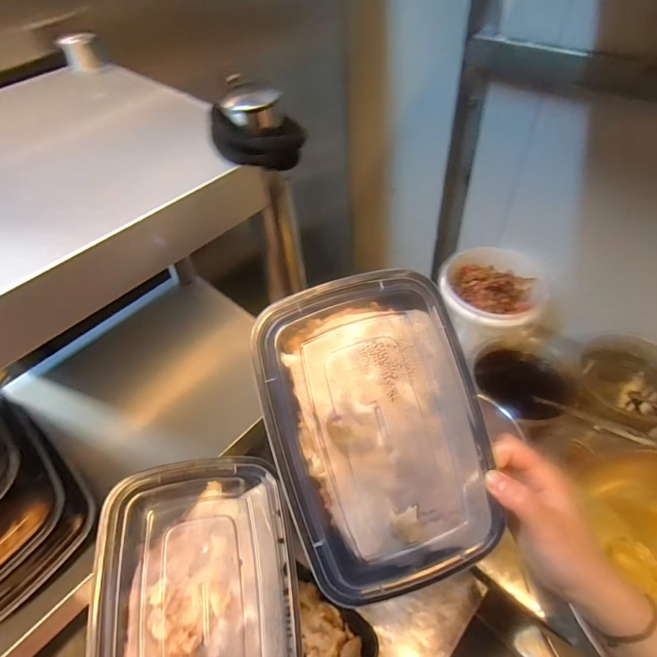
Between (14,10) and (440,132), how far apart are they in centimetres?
63.4

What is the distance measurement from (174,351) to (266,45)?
21.92 inches

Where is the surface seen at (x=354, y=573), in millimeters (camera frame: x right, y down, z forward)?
(17, 158, 259)

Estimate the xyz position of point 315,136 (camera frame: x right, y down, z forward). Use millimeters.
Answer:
(-27, -388, 810)

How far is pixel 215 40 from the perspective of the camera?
0.686 meters

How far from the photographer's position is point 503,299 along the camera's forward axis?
765mm

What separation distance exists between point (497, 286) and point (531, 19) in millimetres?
407

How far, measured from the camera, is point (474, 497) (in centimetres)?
27.2

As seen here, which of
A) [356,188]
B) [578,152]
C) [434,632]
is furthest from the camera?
[356,188]

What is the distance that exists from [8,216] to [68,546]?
32.5 centimetres

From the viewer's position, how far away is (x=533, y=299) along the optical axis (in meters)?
0.789

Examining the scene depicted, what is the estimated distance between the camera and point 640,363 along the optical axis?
70.3 cm

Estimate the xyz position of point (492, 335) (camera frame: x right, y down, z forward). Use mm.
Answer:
(314, 13, 768)

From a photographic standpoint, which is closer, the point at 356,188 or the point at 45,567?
the point at 45,567

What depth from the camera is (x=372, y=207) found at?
956 millimetres

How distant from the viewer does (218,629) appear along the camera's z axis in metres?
0.293

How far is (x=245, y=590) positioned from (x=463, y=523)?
174mm

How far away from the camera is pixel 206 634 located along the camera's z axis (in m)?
0.288

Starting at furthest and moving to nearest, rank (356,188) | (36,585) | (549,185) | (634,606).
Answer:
(356,188)
(549,185)
(36,585)
(634,606)

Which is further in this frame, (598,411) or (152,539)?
(598,411)

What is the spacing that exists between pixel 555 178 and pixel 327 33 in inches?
18.09

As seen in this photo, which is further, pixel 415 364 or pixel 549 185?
pixel 549 185

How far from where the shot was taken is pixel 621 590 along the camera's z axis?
10.40 inches
